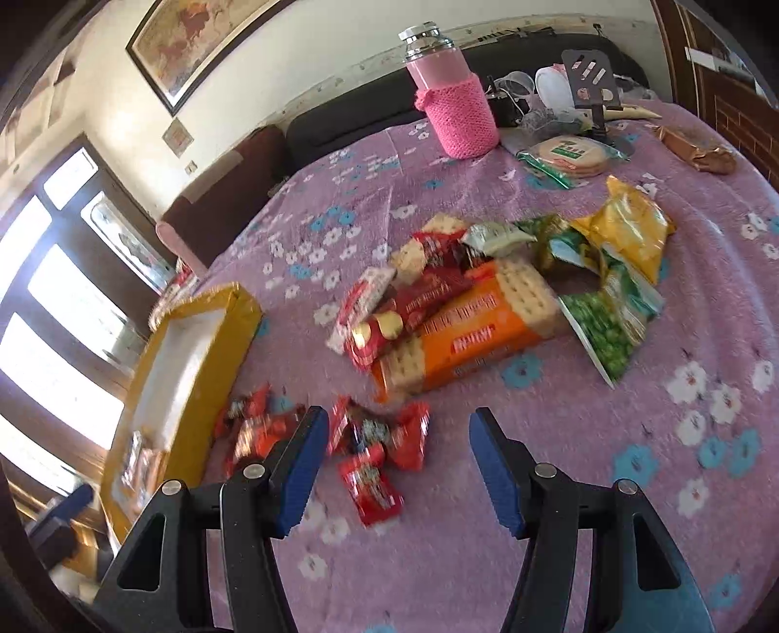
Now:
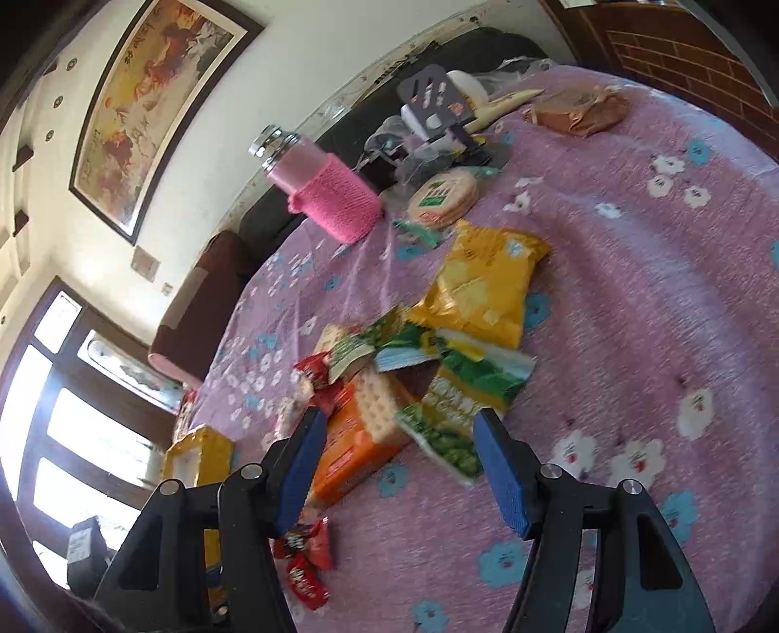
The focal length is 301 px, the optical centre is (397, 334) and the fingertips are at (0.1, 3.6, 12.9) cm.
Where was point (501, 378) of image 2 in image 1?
[643, 303]
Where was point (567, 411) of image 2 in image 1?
[686, 346]
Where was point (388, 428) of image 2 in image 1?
[541, 313]
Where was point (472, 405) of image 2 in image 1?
[628, 314]
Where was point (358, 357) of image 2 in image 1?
[522, 239]
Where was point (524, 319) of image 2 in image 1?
[658, 269]
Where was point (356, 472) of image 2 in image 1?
[487, 353]
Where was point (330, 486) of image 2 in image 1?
[450, 364]
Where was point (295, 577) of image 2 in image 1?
[368, 477]
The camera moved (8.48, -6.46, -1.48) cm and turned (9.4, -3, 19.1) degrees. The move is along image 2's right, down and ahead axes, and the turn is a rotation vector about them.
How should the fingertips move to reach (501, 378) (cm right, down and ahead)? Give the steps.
In image 1: (643, 303)
Lens distortion: too large to triangulate
Depth by eye ≈ 13.9 cm
Right of the camera ≈ 5.1 cm
Down from the camera ≈ 2.1 cm
Offset = (right, down, depth) - fingertips = (5.1, 2.1, 13.9) - (0.1, 3.6, 12.9) = (5.0, -1.5, 1.0) cm
Would closing now pinch that exact spot? maybe
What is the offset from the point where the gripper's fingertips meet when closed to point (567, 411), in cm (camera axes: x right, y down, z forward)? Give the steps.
In image 1: (686, 346)
Lens distortion: too large to triangulate
Depth by eye ≈ 11.6 cm
Right of the camera ≈ 7.6 cm
Down from the camera ≈ 3.4 cm
Offset = (right, down, depth) - fingertips = (7.6, 3.4, 11.6) - (0.1, 3.6, 12.9) = (7.5, -0.2, -1.3) cm
Would closing now pinch that exact spot? no
